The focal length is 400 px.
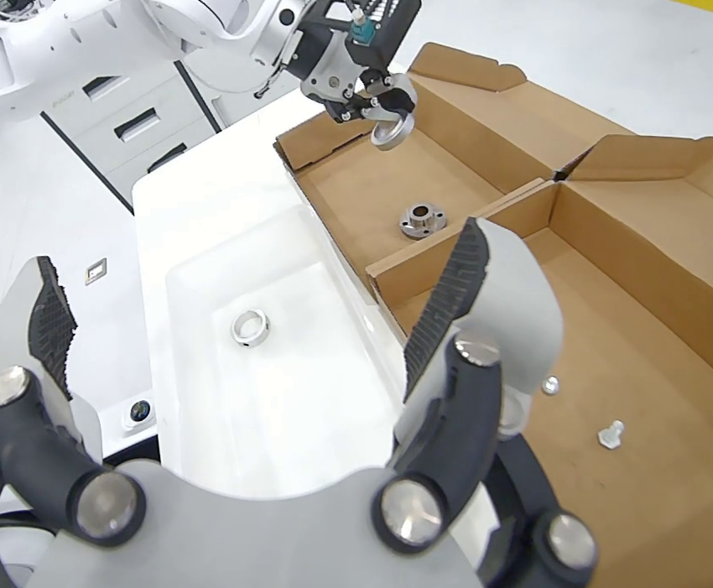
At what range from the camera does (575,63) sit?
1633 millimetres

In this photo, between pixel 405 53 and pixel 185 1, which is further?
pixel 405 53

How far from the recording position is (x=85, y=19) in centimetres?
28.9

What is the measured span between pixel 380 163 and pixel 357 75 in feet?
0.712

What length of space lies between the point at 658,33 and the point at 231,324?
1996 mm

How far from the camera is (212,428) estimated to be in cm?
44.9

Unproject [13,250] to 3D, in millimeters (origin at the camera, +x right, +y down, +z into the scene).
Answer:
(-1893, -211, 1889)

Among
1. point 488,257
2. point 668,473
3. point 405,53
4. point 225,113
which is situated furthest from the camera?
point 405,53

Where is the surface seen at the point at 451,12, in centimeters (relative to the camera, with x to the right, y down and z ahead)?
(51.7, -148.9, 208.0)

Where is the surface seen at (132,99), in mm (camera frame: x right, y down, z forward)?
(-571, -491, 889)

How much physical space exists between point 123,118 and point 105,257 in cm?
99.1

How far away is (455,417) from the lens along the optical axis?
3.04 inches

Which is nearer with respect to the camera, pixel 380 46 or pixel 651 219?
pixel 380 46

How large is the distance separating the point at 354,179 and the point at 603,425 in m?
0.406

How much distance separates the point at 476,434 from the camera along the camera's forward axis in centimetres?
7.6

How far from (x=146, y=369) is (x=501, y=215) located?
1250 millimetres

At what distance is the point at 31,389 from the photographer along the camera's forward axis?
71mm

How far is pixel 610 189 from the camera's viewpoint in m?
0.451

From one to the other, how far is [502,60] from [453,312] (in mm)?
2037

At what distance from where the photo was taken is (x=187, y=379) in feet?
1.593

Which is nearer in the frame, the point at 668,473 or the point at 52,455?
the point at 52,455

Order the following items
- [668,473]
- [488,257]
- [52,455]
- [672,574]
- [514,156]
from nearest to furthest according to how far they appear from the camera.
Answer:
[52,455]
[488,257]
[672,574]
[668,473]
[514,156]

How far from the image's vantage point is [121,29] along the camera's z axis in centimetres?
30.4
